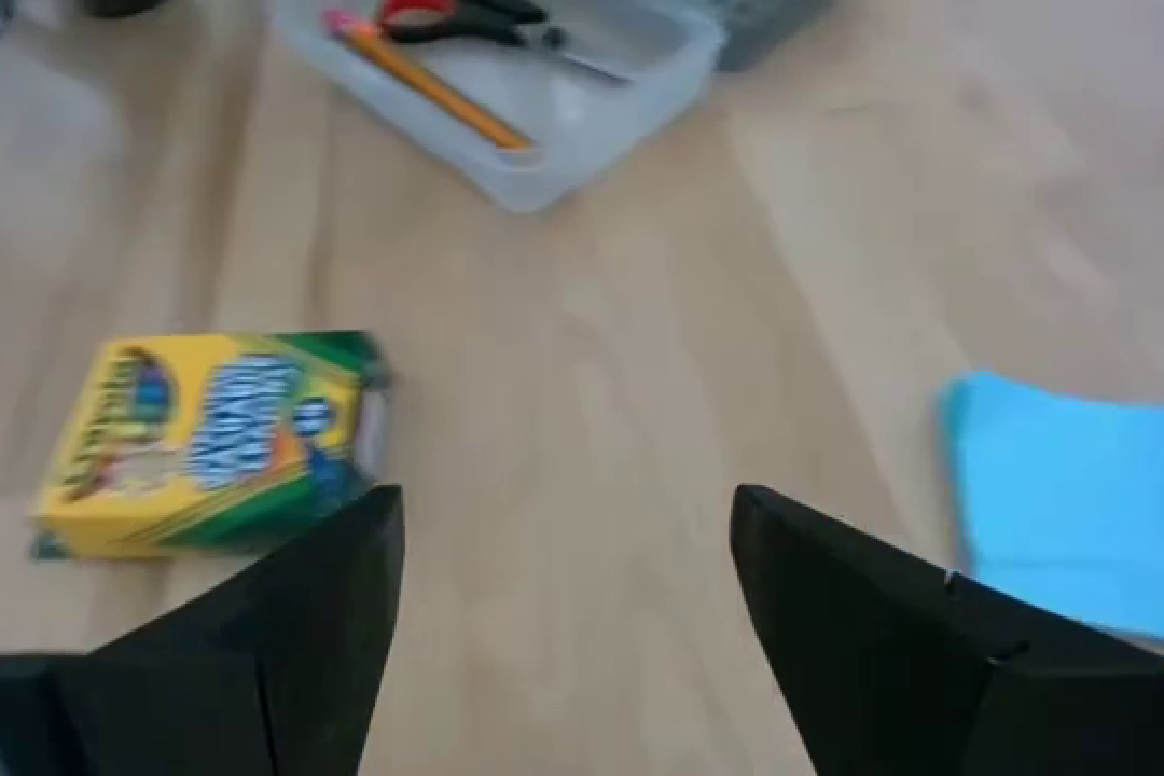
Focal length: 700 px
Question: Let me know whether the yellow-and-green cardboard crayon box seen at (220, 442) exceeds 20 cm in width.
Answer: Nope

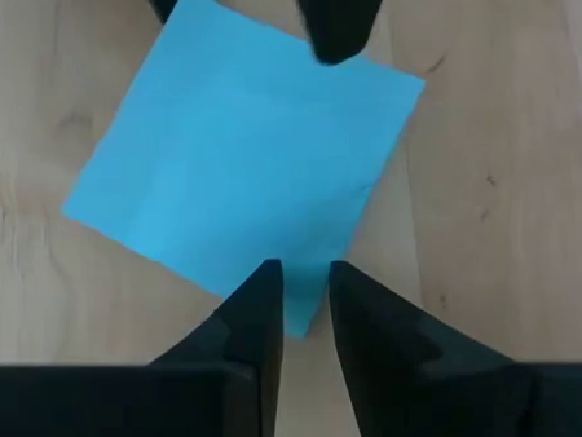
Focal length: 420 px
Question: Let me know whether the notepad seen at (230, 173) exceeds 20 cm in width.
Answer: Nope

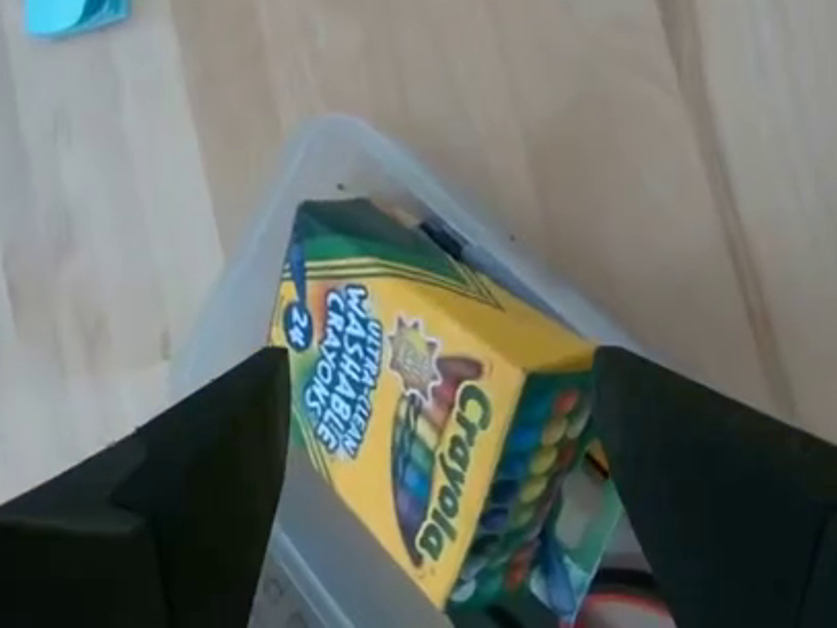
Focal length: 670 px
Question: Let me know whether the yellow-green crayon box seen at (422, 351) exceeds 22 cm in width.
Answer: Nope

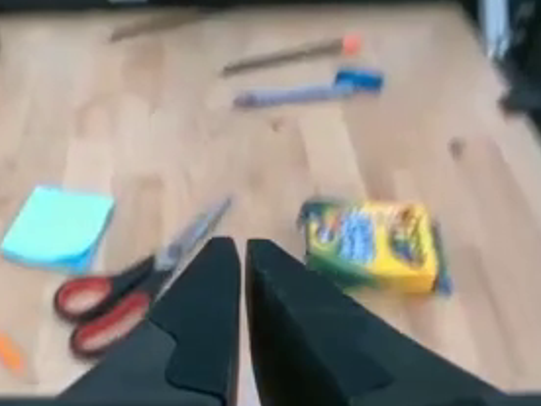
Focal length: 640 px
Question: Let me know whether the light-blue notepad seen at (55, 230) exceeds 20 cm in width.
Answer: Nope

